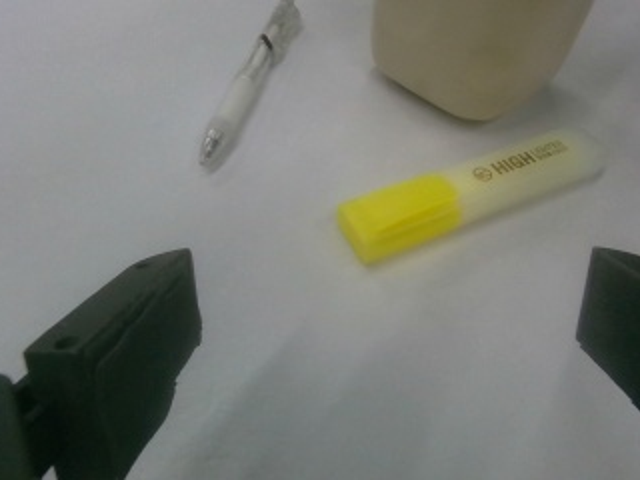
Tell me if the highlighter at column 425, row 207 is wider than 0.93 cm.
Yes
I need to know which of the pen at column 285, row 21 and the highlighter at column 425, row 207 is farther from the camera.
The pen is farther.
